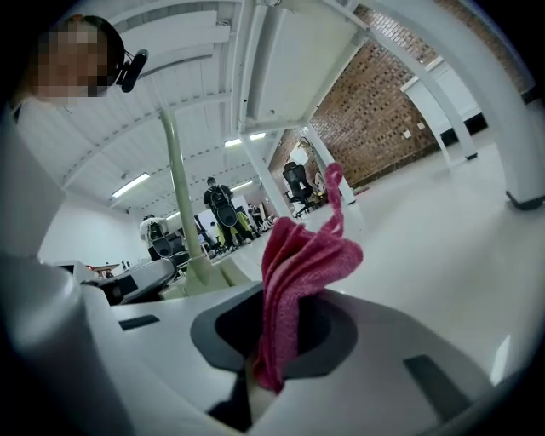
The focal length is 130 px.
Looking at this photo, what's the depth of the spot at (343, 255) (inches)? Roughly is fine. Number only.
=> 3
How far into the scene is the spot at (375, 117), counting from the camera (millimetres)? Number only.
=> 1360
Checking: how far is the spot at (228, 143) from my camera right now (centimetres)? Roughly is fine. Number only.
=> 287
